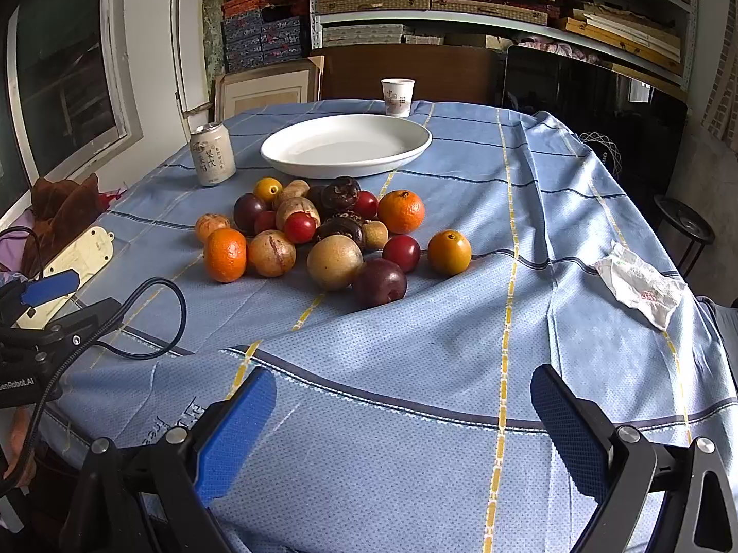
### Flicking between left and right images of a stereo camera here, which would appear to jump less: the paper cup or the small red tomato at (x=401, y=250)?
the paper cup

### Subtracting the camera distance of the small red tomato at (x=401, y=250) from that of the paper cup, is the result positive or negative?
positive

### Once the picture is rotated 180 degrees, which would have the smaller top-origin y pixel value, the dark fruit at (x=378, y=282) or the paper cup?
the dark fruit

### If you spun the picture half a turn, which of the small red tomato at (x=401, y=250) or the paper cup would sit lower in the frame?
the paper cup

